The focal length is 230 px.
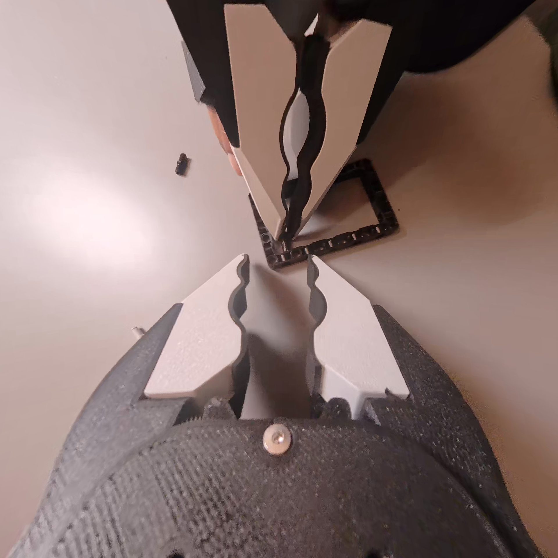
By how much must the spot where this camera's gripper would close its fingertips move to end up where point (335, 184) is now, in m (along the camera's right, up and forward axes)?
(0.041, 0.054, 0.016)

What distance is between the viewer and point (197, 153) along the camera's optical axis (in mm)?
181

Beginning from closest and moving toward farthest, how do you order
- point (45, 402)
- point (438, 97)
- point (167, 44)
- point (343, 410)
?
point (343, 410)
point (45, 402)
point (438, 97)
point (167, 44)

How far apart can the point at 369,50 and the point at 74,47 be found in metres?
0.28

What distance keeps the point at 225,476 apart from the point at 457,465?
4.8 cm

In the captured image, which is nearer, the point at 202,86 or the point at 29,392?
the point at 202,86

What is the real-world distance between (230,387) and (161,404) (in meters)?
0.02

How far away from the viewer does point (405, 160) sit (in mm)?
168

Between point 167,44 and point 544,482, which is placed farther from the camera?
point 167,44

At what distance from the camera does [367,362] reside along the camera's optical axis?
0.07 m

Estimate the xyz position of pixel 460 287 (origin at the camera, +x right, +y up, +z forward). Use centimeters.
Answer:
(11.4, -0.6, 14.7)

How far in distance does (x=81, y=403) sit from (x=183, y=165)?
174mm

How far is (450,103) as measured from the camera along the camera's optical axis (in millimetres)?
176

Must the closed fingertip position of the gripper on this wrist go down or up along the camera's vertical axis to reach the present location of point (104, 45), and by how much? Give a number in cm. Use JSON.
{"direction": "up", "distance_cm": 19.5}

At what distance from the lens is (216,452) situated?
4.8 cm

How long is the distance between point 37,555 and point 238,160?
12.3 cm

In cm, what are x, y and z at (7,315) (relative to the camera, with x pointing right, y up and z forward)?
(-18.7, -2.5, 16.2)

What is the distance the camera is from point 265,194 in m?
0.12

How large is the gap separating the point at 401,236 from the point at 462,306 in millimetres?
56

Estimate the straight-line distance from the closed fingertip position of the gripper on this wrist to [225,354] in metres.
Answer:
0.09

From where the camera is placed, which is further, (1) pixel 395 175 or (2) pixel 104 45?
(2) pixel 104 45

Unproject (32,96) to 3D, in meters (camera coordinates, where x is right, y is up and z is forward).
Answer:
(-0.213, 0.158, 0.203)

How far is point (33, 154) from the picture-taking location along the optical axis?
0.19 m

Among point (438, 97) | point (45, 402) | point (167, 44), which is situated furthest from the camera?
point (167, 44)

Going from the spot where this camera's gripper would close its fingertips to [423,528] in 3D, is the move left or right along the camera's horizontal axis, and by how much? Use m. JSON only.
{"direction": "right", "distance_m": 0.024}

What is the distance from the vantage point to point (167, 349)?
75 mm

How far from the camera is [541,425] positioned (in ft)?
0.42
